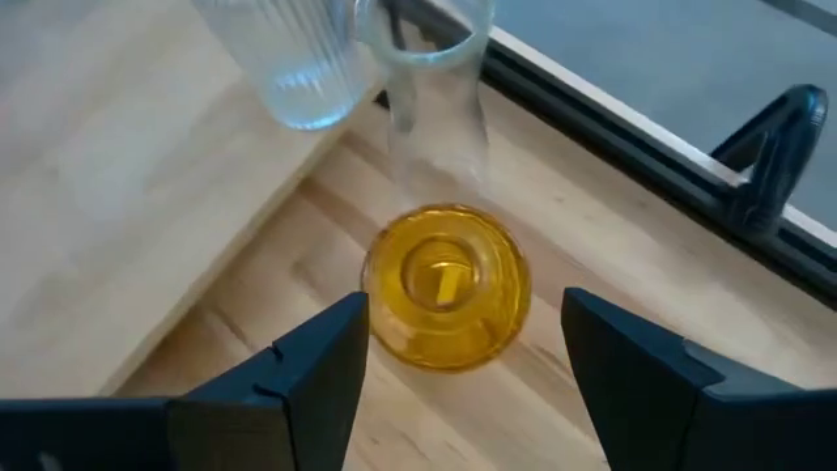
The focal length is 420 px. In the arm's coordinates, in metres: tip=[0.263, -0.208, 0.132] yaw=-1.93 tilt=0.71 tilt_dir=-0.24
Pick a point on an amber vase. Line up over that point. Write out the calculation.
Amber vase: pixel (446, 284)
Spot straight below the gripper: (469, 331)
Offset right in the image: about -0.008 m
Offset up in the image: about 0.015 m
Image right, in the arm's axes = (cos(yaw), sin(yaw)) = (cos(-1.93), sin(-1.93)) = (-0.352, -0.936)
Image up, in the arm's axes = (-sin(yaw), cos(yaw)) = (0.936, -0.352)
Move = offset right * image right + offset up * image up = -0.008 * (-0.352, -0.936) + 0.015 * (0.936, -0.352) = (0.017, 0.002) m
Goal = tip + move = (0.263, -0.208) + (0.017, 0.002) = (0.280, -0.206) m
Length of the move = sqrt(0.017^2 + 0.002^2) = 0.017 m
Lined up already (within 0.02 m)? 0.017 < 0.02, so yes
